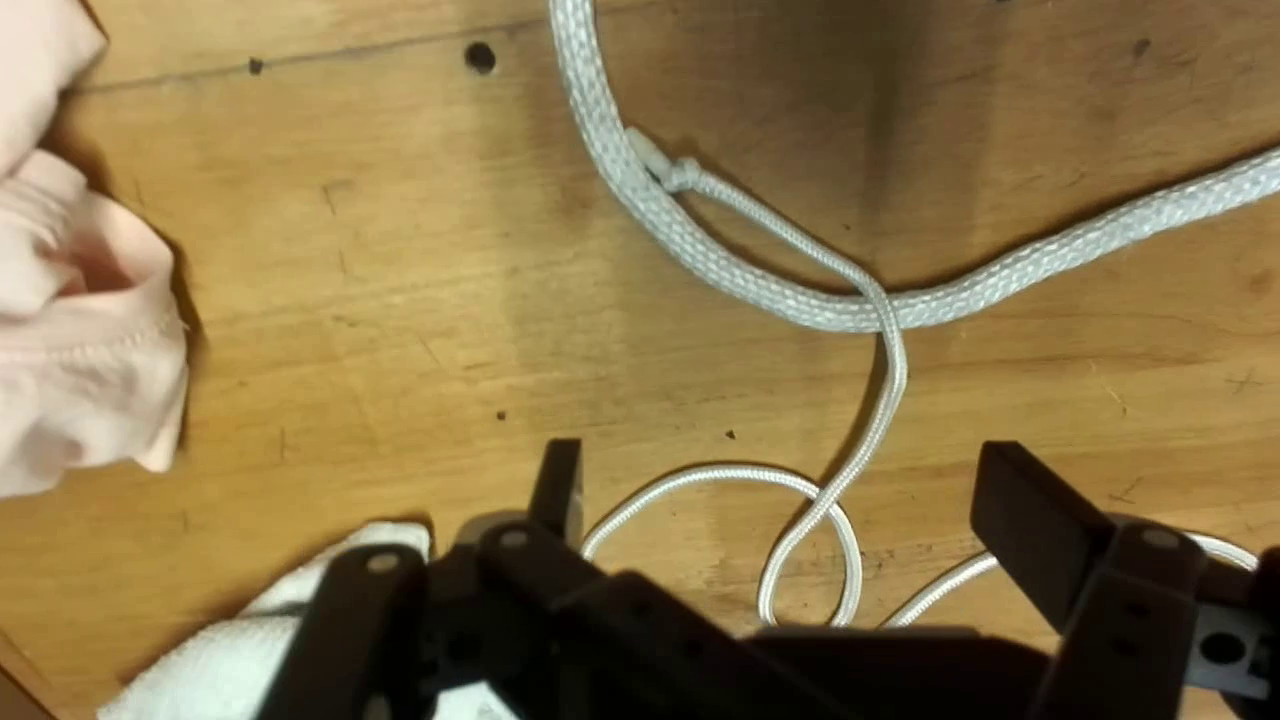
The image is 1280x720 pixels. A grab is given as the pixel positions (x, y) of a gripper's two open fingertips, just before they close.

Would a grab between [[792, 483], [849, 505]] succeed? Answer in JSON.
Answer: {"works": true}

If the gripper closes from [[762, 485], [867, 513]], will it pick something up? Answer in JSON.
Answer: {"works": true}

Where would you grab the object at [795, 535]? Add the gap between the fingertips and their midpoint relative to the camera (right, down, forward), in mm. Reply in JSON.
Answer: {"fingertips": [[788, 486], [843, 511]], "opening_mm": 29, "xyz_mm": [74, 58, 314]}

